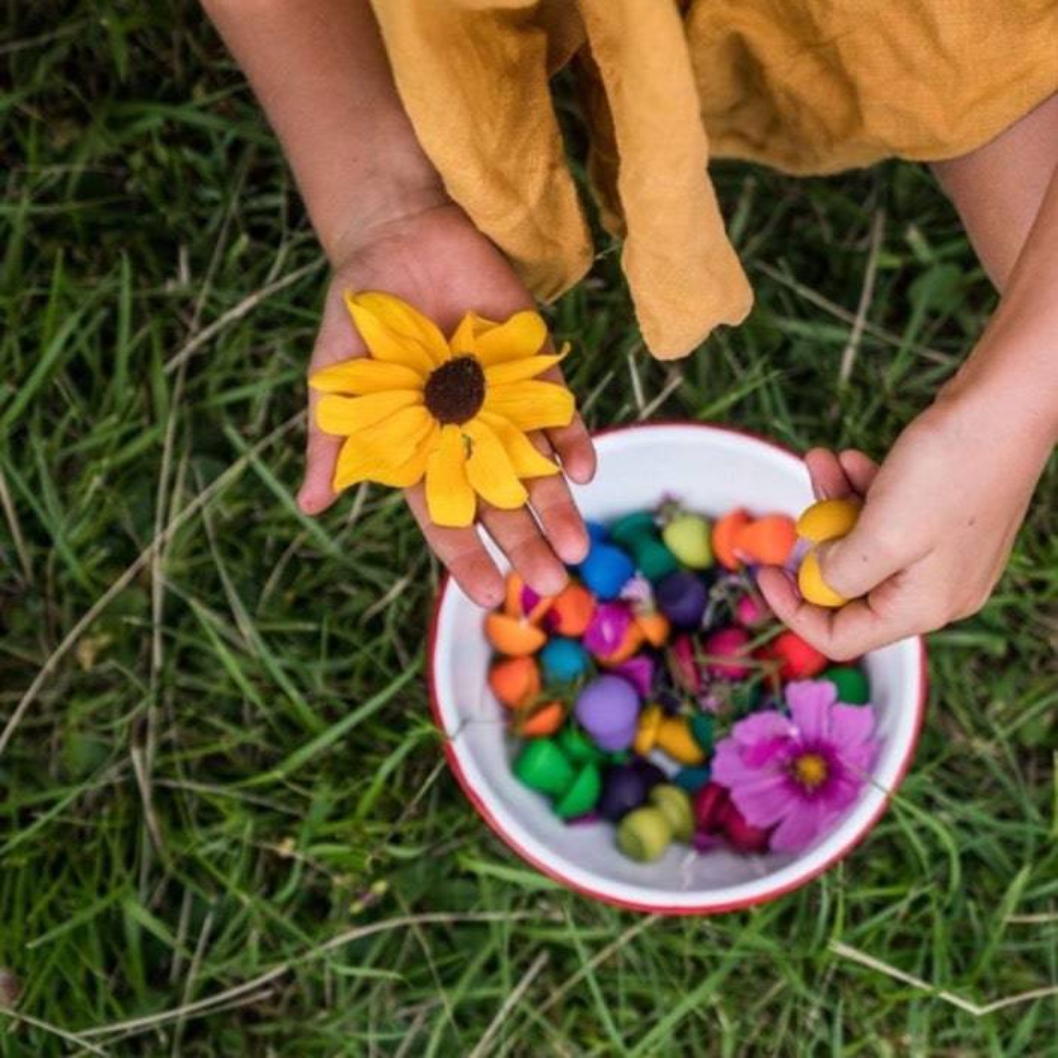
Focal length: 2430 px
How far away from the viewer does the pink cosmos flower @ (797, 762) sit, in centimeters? Estimated at 86.5 centimeters.
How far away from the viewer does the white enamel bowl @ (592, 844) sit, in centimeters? Estimated at 87.3 centimeters.
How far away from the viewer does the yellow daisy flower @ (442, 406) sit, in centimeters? Estimated at 76.0 centimeters.
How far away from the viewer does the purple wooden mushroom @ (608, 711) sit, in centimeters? Estimated at 87.6 centimeters.
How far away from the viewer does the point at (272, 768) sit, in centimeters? Estimated at 92.1 centimeters.
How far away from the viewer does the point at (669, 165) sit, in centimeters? Estimated at 67.2 centimeters.
